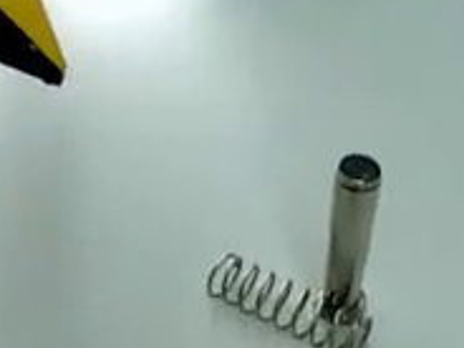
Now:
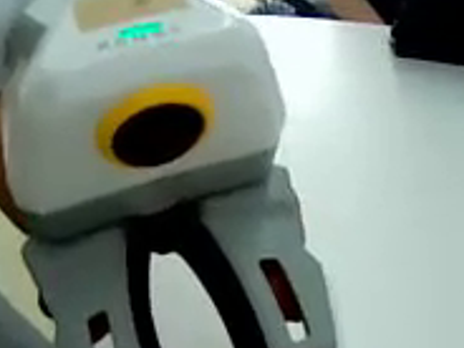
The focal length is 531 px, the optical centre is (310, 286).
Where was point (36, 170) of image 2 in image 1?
moved
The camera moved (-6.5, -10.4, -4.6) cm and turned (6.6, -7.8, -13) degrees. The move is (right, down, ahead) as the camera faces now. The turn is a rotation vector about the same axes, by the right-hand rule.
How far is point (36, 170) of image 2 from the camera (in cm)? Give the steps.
Match in image 1: it moved, so can't triangulate
Depth ≈ 11.3 cm
